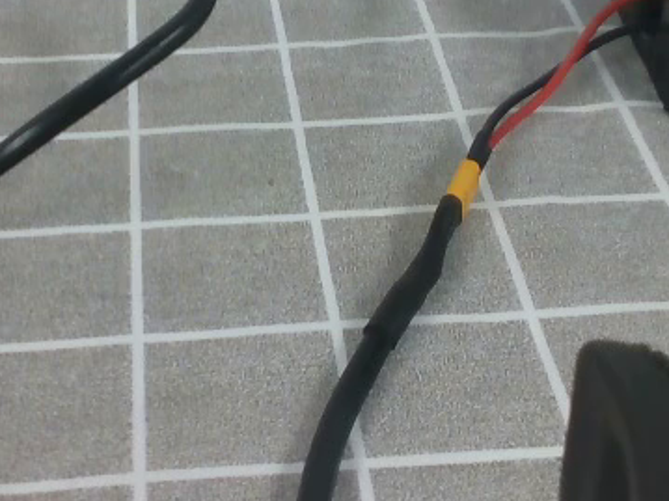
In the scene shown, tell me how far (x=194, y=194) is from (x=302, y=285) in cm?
4.5

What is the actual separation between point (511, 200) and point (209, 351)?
0.321ft

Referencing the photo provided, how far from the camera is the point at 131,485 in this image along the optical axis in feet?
0.82

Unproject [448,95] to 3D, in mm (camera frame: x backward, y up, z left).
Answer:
(-349, 47, -35)

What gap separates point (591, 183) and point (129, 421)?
147 millimetres

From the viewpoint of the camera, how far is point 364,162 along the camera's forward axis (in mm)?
326

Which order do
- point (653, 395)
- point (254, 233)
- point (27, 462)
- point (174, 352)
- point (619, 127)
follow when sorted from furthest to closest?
1. point (619, 127)
2. point (254, 233)
3. point (174, 352)
4. point (27, 462)
5. point (653, 395)

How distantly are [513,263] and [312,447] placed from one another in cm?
8.1

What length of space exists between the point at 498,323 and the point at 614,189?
0.204 ft

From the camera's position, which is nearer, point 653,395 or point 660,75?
point 653,395

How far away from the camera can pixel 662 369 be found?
111 mm

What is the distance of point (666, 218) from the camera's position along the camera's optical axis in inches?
12.41

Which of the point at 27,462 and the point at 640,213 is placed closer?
the point at 27,462

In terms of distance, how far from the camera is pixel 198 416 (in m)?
0.26

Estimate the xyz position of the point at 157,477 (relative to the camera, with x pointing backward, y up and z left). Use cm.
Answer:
(-25.0, -5.0, 3.9)

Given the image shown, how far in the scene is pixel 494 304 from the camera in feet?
0.95

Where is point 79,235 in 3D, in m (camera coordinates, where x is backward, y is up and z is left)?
(-0.300, 0.004, 0.069)

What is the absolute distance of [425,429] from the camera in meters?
0.26

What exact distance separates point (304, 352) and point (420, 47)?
132 millimetres

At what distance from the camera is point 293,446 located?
0.26 m

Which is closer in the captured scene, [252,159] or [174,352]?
[174,352]

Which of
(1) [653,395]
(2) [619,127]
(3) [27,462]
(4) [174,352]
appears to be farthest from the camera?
(2) [619,127]

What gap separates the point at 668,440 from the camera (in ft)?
0.32
